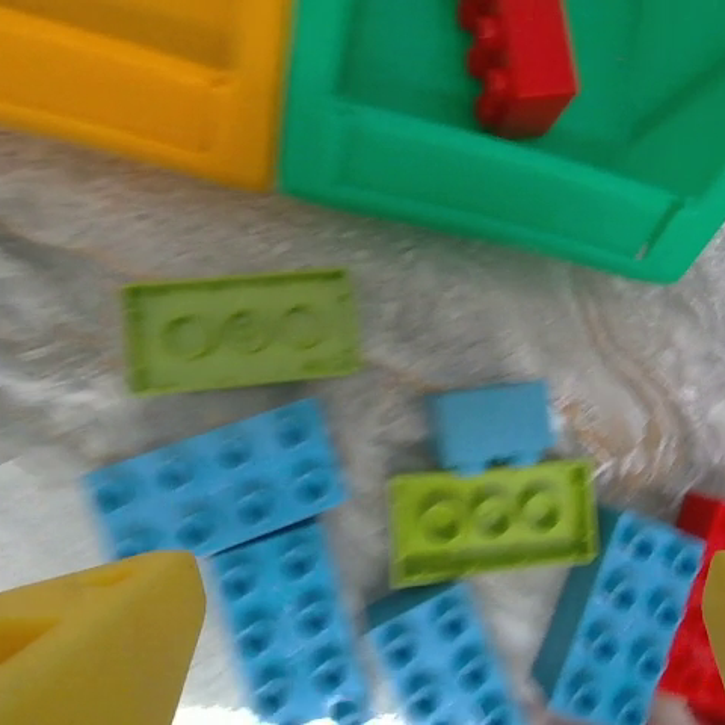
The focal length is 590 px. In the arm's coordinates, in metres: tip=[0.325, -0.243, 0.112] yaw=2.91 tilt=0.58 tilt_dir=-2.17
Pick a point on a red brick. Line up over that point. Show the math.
Red brick: at (520, 61)
Spot straight below the gripper: (386, 506)
Error right in the image ≈ 0.034 m
Error up in the image ≈ 0.126 m
Image right, in the arm's axes = (cos(yaw), sin(yaw)) = (cos(2.91), sin(2.91)) = (-0.973, 0.230)
Image up, in the arm's axes = (-sin(yaw), cos(yaw)) = (-0.230, -0.973)
Move = error right × image right + error up × image up = 0.034 × (-0.973, 0.230) + 0.126 × (-0.230, -0.973) = (-0.062, -0.115) m
Goal = tip + move = (0.325, -0.243) + (-0.062, -0.115) = (0.263, -0.358) m
Length of the move = √((-0.062)² + (-0.115)²) = 0.131 m
Already lined up (within 0.02 m)? 0.131 ≥ 0.02, so no
